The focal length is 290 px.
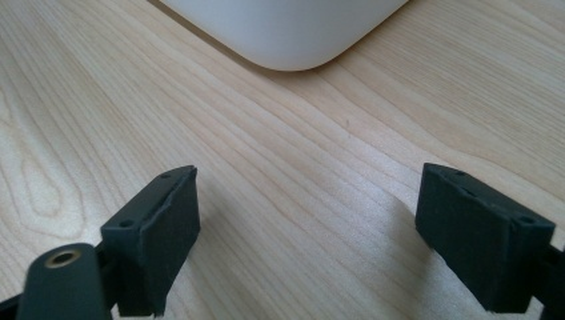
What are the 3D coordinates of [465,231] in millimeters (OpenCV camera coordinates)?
(45, 18, 71)

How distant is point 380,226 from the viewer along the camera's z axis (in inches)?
4.12

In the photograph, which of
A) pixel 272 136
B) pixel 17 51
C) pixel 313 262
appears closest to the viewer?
pixel 313 262

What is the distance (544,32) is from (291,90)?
14.2 cm

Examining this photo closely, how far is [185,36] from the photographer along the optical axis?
155 millimetres

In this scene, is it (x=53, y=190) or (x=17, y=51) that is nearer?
(x=53, y=190)

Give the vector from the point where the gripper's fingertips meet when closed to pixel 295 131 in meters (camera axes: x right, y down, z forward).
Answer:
(-0.003, -0.019, 0.012)

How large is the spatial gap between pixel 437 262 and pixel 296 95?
8.8 cm

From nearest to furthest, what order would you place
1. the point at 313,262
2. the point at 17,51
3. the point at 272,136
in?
the point at 313,262 → the point at 272,136 → the point at 17,51

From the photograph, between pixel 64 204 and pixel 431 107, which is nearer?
pixel 64 204

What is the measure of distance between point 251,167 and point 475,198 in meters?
0.076

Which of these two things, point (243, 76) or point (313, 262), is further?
point (243, 76)

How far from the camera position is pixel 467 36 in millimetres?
154

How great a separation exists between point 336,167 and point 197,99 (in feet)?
0.230

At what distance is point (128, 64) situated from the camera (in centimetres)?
14.5

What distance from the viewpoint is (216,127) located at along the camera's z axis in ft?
0.413

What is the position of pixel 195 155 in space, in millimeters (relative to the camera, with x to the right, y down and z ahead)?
(-36, -2, 119)

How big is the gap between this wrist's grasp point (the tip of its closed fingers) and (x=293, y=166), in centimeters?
0.7

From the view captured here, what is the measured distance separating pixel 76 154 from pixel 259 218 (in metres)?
0.082

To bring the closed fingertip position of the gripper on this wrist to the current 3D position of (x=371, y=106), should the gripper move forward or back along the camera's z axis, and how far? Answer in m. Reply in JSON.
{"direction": "forward", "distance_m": 0.019}

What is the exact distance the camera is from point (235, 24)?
4.86 inches

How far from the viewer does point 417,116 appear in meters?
0.128

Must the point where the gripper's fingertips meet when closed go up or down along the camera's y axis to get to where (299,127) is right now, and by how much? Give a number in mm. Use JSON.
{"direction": "up", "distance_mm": 21}

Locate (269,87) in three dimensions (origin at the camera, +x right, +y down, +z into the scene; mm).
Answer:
(-6, -34, 137)

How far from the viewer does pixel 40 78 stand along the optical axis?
14.1cm

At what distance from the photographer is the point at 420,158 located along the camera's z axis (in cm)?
11.8

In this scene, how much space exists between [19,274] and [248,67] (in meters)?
0.119
